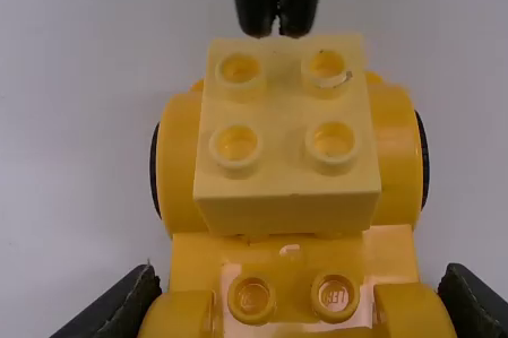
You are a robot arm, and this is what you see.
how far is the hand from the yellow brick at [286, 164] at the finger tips 3.6 cm
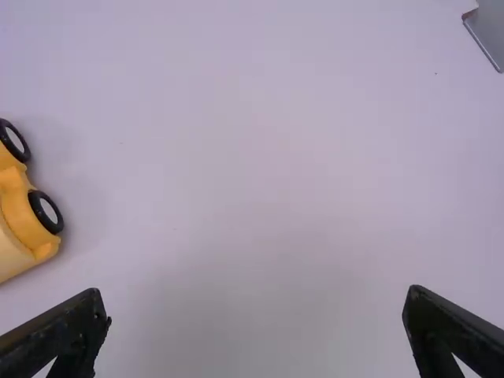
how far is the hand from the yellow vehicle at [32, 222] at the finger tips 12.7 cm
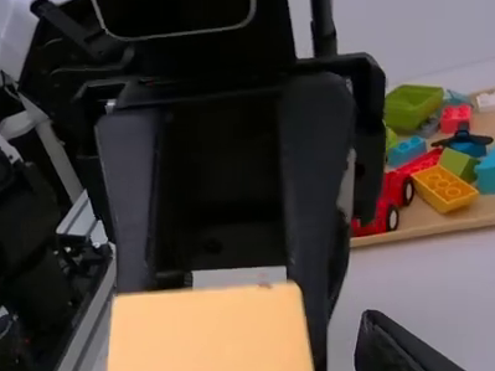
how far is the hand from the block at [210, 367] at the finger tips 2.0 cm
